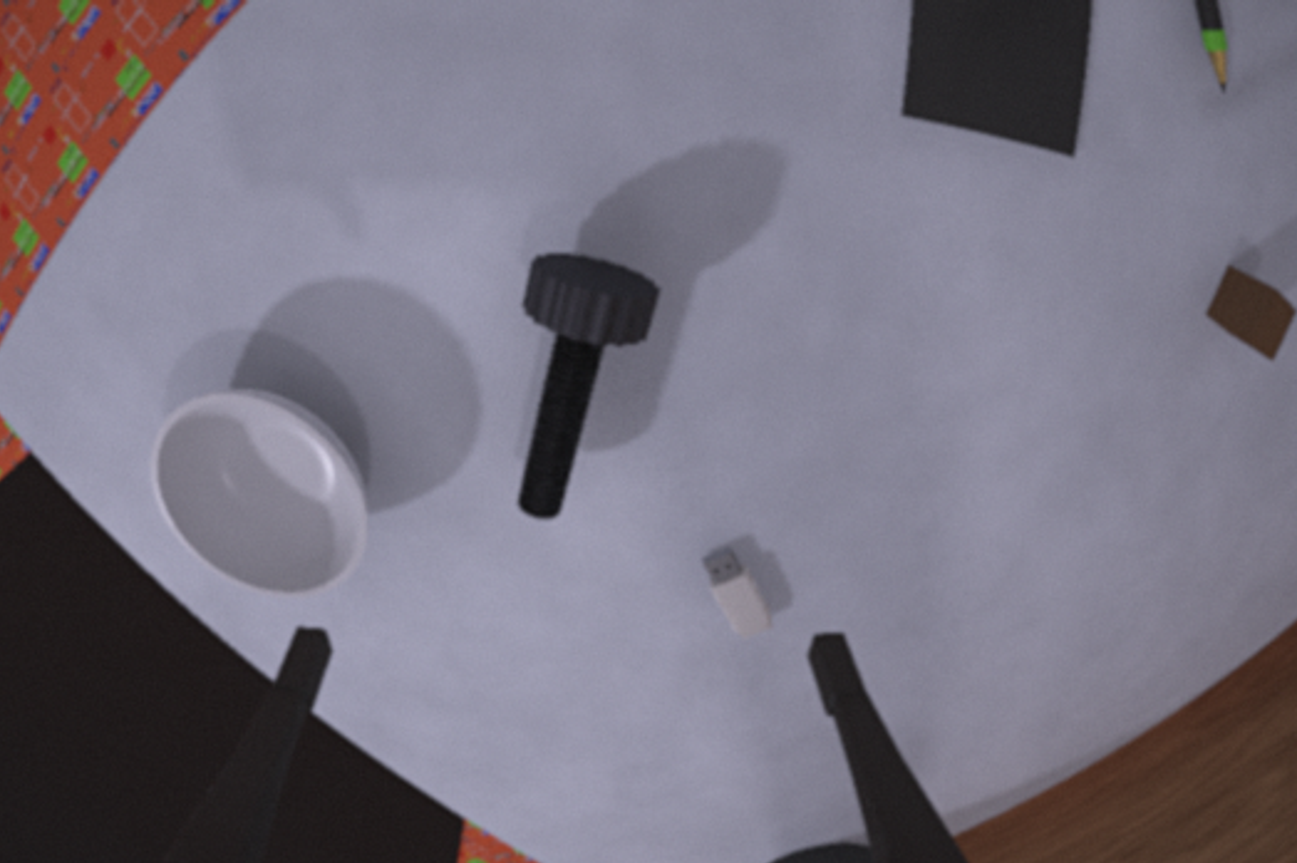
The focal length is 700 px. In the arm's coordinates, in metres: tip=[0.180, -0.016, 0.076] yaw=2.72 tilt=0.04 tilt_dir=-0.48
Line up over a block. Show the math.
Block: pixel (1251, 311)
Going straight down, the gripper lands at: (584, 413)
Offset right in the image ≈ 0.263 m
Offset up in the image ≈ 0.060 m
Image right, in the arm's axes = (cos(yaw), sin(yaw)) = (cos(2.72), sin(2.72)) = (-0.912, 0.409)
Image up, in the arm's axes = (-sin(yaw), cos(yaw)) = (-0.409, -0.912)
Move = offset right · image right + offset up · image up = 0.263 · (-0.912, 0.409) + 0.060 · (-0.409, -0.912) = (-0.264, 0.053) m
Goal = tip + move = (0.180, -0.016) + (-0.264, 0.053) = (-0.084, 0.037) m
Length of the move = √((-0.264)² + 0.053²) = 0.269 m
Already lined up (within 0.02 m)? 0.269 ≥ 0.02, so no
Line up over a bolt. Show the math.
Bolt: pixel (588, 313)
Going straight down, the gripper lands at: (584, 413)
Offset right in the image ≈ 0.001 m
Offset up in the image ≈ 0.038 m
Image right, in the arm's axes = (cos(yaw), sin(yaw)) = (cos(2.72), sin(2.72)) = (-0.912, 0.409)
Image up, in the arm's axes = (-sin(yaw), cos(yaw)) = (-0.409, -0.912)
Move = offset right · image right + offset up · image up = 0.001 · (-0.912, 0.409) + 0.038 · (-0.409, -0.912) = (-0.016, -0.034) m
Goal = tip + move = (0.180, -0.016) + (-0.016, -0.034) = (0.164, -0.050) m
Length of the move = √((-0.016)² + (-0.034)²) = 0.038 m
Already lined up (within 0.02 m)? 0.038 ≥ 0.02, so no
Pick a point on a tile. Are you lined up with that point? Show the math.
Tile: pixel (1000, 68)
Going straight down, the gripper lands at: (584, 413)
Offset right in the image ≈ 0.129 m
Offset up in the image ≈ 0.120 m
Image right, in the arm's axes = (cos(yaw), sin(yaw)) = (cos(2.72), sin(2.72)) = (-0.912, 0.409)
Image up, in the arm's axes = (-sin(yaw), cos(yaw)) = (-0.409, -0.912)
Move = offset right · image right + offset up · image up = 0.129 · (-0.912, 0.409) + 0.120 · (-0.409, -0.912) = (-0.167, -0.057) m
Goal = tip + move = (0.180, -0.016) + (-0.167, -0.057) = (0.013, -0.073) m
Length of the move = √((-0.167)² + (-0.057)²) = 0.176 m
Lined up (within 0.02 m)? 0.176 ≥ 0.02, so no
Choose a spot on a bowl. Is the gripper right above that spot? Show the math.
Bowl: pixel (261, 492)
Going straight down, the gripper lands at: (584, 413)
Offset right in the image ≈ -0.128 m
Offset up in the image ≈ -0.047 m
Image right, in the arm's axes = (cos(yaw), sin(yaw)) = (cos(2.72), sin(2.72)) = (-0.912, 0.409)
Image up, in the arm's axes = (-sin(yaw), cos(yaw)) = (-0.409, -0.912)
Move = offset right · image right + offset up · image up = -0.128 · (-0.912, 0.409) + (-0.047) · (-0.409, -0.912) = (0.136, -0.009) m
Goal = tip + move = (0.180, -0.016) + (0.136, -0.009) = (0.316, -0.025) m
Length of the move = √(0.136² + (-0.009)²) = 0.136 m
Lined up (within 0.02 m)? 0.136 ≥ 0.02, so no
